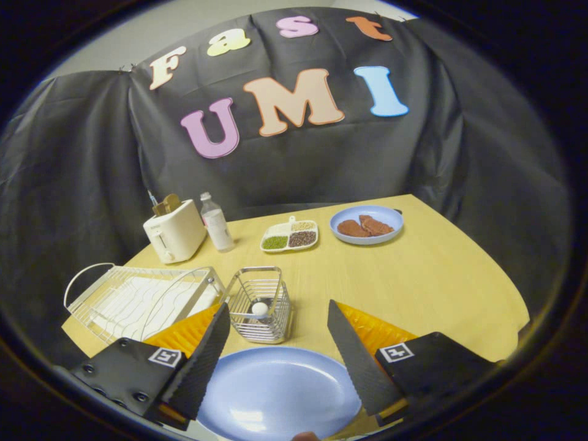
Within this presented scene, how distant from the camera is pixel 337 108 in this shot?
0.70m

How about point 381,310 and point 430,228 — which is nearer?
point 381,310

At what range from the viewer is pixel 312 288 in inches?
14.24

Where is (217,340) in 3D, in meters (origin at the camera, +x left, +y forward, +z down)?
(0.044, 0.093, 0.082)

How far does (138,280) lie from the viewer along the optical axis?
43.8cm

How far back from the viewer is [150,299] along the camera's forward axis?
0.36m

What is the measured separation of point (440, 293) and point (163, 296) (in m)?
0.57

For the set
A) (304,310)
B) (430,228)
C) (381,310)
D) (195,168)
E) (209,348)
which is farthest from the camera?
(195,168)

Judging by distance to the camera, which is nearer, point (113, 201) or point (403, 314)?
point (403, 314)

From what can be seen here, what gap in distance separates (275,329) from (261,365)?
0.224 feet

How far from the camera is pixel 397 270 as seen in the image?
34.9 cm

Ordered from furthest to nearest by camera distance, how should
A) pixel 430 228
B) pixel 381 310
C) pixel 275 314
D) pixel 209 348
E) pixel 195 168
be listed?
pixel 195 168, pixel 430 228, pixel 381 310, pixel 275 314, pixel 209 348

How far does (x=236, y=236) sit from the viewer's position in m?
0.67

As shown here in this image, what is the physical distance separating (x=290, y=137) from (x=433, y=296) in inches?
31.29

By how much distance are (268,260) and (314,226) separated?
0.601 feet

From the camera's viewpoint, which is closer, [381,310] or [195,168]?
[381,310]

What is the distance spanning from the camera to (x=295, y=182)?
86.2 centimetres

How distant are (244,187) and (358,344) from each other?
35.33 inches

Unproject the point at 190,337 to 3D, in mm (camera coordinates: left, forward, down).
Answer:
(54, 79, 71)

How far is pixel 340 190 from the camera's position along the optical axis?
85.1 centimetres

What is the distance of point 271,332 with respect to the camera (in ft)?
0.78

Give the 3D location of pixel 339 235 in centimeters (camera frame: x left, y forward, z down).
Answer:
(-11.5, 49.5, 4.2)

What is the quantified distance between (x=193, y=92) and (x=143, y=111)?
1.228 feet
